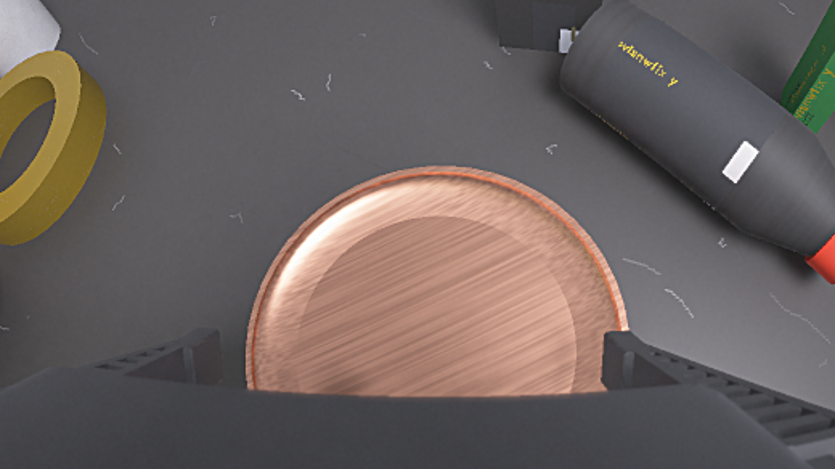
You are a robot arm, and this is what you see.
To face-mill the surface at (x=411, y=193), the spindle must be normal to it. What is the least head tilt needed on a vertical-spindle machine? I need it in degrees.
21°

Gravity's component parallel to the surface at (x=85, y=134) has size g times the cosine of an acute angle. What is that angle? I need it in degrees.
0°

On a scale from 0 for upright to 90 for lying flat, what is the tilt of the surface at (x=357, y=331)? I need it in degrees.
90°

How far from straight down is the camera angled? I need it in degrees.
23°

